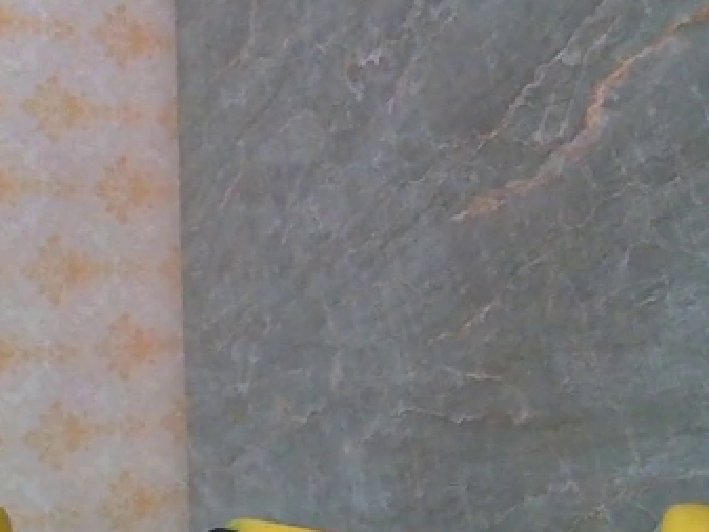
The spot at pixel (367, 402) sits 485 mm from the camera.
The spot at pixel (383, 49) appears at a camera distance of 465 mm.
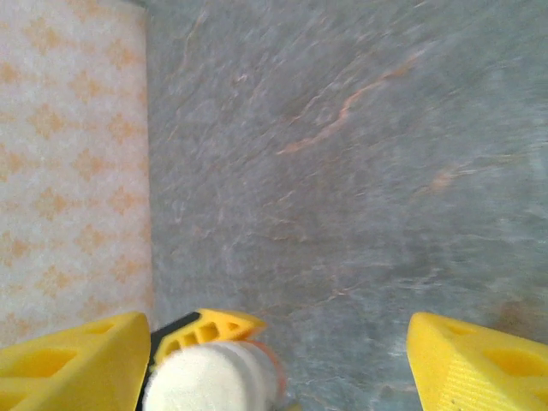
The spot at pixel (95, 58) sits 618 mm from the camera.
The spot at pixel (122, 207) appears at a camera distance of 677 mm.
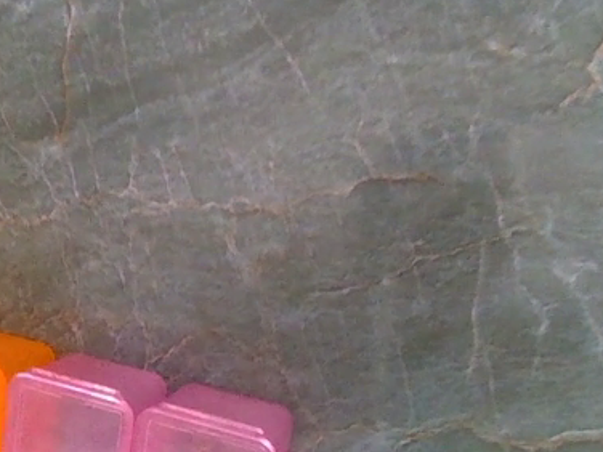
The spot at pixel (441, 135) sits 125 mm from the camera.
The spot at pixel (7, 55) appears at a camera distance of 141 mm.
